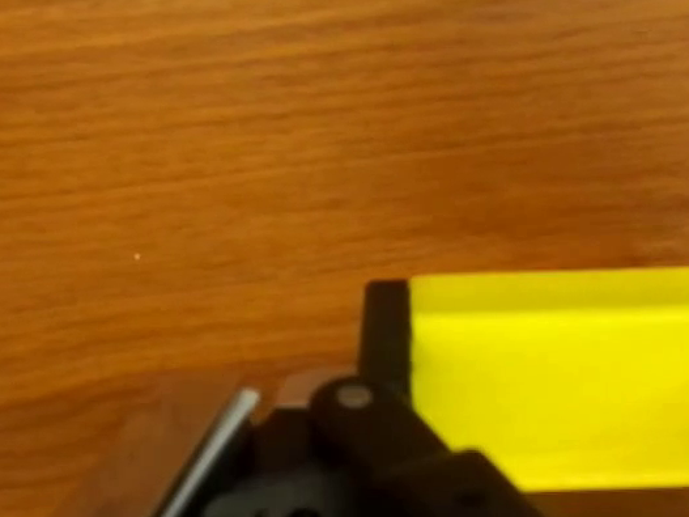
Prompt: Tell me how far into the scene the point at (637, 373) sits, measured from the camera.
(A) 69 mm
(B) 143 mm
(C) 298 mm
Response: B

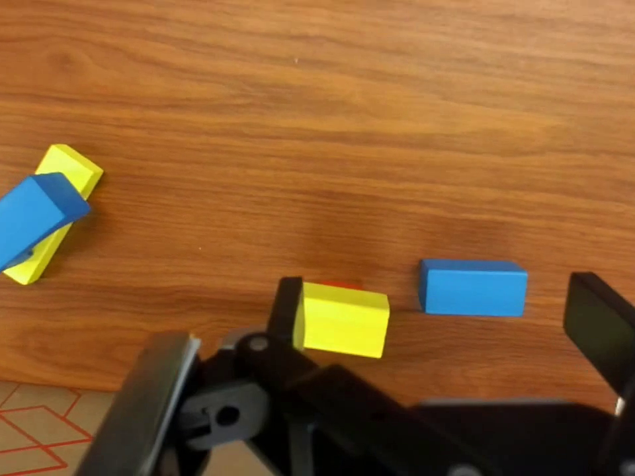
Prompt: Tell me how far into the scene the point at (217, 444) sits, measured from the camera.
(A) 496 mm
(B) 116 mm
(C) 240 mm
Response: B

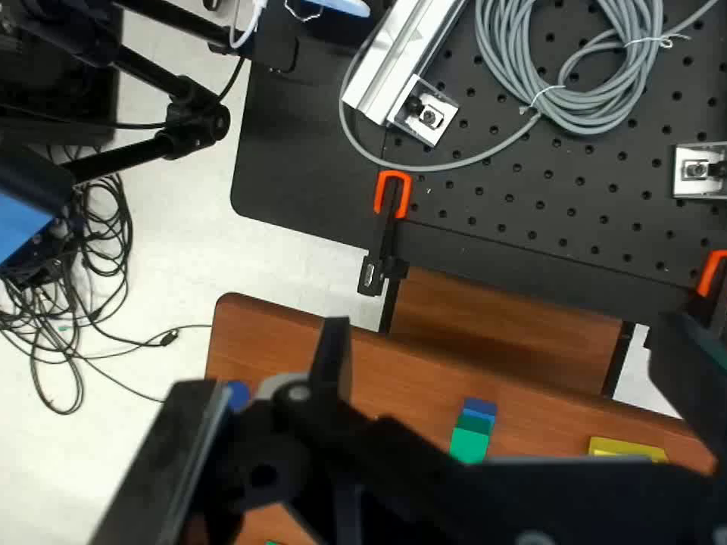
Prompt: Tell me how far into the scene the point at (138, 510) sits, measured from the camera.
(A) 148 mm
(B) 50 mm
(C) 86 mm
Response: C

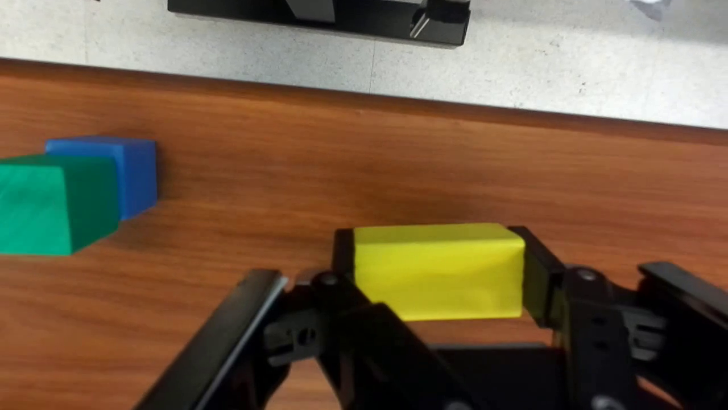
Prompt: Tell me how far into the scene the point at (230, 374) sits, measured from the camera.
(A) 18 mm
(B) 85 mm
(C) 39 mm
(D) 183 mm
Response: B

